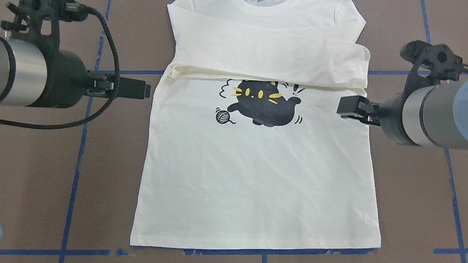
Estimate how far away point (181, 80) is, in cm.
88.8
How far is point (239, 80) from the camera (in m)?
0.89
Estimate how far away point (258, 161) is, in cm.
82.0
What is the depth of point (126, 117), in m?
0.85
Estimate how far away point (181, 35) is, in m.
0.90
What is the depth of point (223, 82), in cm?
88.5
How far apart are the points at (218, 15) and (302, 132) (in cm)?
36.7
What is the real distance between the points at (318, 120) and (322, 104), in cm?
3.8
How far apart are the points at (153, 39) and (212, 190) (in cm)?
40.8
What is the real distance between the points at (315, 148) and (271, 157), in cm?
9.8
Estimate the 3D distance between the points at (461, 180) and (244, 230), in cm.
47.2
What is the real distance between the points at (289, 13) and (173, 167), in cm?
46.9
